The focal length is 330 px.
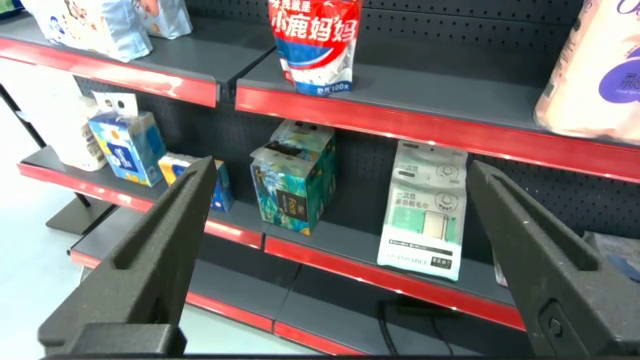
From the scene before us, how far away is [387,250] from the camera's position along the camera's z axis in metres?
0.697

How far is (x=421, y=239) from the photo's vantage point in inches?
27.48

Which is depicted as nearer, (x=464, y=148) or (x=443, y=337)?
(x=464, y=148)

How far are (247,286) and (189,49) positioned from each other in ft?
2.298

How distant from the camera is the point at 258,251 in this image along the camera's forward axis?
1.117 meters

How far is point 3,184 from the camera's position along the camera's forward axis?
151.3 centimetres

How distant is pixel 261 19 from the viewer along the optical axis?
2.383 ft

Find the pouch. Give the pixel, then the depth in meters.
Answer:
[312,45], 0.456 meters

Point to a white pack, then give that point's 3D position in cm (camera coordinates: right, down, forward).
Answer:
(425, 209), at (22.8, 5.2, 71.7)

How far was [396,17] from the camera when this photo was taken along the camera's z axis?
64.4 cm

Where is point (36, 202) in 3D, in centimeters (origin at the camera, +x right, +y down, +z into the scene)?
(-126.6, 7.4, 143.8)

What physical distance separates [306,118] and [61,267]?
4.077ft

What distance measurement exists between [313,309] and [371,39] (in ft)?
2.444

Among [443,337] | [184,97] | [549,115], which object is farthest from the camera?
[443,337]

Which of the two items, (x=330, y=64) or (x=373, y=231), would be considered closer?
(x=330, y=64)

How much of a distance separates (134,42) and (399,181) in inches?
23.12

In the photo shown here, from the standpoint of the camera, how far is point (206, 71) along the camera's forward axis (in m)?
0.539

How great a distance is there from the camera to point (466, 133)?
44.5 cm

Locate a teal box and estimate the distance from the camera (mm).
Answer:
[293,176], 658 mm

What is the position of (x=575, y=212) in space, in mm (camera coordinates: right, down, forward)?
(597, 63, 765)
